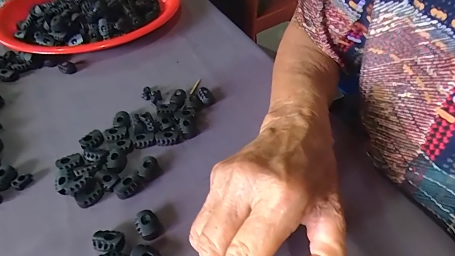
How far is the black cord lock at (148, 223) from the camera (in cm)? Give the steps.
Opposite edges: (148, 209), (148, 240)
Physical span: about 2.4 cm
Span in the image = 240 - 209 = 31 px
Focal length: about 320 px
Depth = focal length * physical span / span in the image = 320 * 2.4 / 31 = 24.8 cm
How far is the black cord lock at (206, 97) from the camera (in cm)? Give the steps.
Opposite edges: (199, 88), (212, 103)
Physical span: about 2.2 cm
Span in the image = sqrt((212 - 199)^2 + (103 - 88)^2) = 20 px
Depth = focal length * physical span / span in the image = 320 * 2.2 / 20 = 35.2 cm
